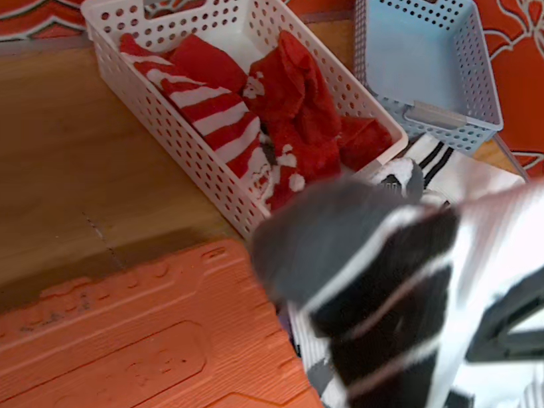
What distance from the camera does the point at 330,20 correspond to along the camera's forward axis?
2.405 feet

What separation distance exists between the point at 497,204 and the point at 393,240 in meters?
0.03

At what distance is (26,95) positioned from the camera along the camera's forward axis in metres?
0.54

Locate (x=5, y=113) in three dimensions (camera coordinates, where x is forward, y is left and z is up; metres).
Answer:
(0.527, 0.238, 0.081)

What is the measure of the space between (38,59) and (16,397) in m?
0.34

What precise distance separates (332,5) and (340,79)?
0.839ft

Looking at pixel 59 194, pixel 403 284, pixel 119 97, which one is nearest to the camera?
pixel 403 284

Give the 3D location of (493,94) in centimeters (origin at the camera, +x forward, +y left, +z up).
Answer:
(60.4, -32.6, 15.5)

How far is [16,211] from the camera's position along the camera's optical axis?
0.48 meters

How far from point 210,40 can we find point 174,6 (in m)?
0.07

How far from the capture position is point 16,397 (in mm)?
354

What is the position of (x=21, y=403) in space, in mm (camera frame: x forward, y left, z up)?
(352, 151, -122)

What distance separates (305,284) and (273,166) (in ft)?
1.33

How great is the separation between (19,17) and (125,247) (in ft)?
0.90

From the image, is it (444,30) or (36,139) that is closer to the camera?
(36,139)

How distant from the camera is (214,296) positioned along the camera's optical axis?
409 mm

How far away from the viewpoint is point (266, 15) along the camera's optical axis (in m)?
0.61

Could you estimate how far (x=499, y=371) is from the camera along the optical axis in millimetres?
139

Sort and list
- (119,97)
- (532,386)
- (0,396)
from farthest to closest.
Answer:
(119,97)
(0,396)
(532,386)

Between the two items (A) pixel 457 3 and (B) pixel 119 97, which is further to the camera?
(A) pixel 457 3

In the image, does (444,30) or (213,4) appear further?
(444,30)

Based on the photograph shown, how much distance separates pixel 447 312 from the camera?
0.343 feet

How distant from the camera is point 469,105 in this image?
0.66 metres
